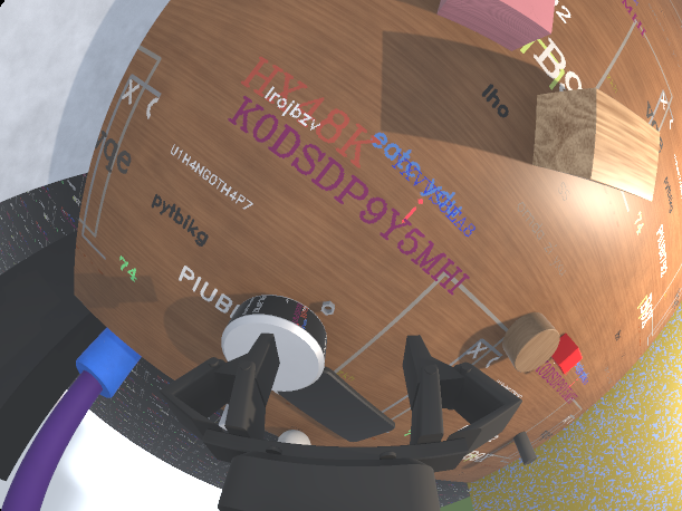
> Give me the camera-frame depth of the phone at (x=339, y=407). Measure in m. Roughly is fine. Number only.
0.25
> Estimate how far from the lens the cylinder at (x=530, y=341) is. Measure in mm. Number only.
186
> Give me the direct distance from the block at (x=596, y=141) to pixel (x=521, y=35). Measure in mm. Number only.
80
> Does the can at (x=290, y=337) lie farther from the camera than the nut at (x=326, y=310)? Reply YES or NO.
NO.
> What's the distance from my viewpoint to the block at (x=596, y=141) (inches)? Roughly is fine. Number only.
4
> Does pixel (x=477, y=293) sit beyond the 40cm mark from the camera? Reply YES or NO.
NO.
